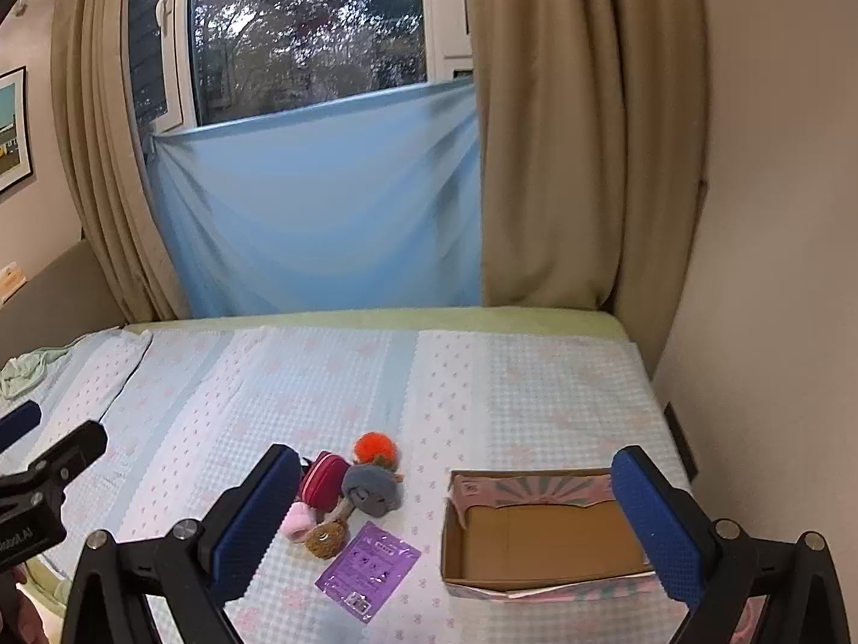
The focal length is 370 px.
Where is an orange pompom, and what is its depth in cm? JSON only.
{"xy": [374, 445], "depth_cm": 60.1}
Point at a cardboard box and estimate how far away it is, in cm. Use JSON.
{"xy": [524, 551], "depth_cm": 48.1}
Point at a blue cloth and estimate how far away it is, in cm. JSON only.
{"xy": [343, 204], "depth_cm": 104.3}
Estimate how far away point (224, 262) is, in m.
1.148
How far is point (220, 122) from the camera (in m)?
0.902
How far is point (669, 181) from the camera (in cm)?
70.7
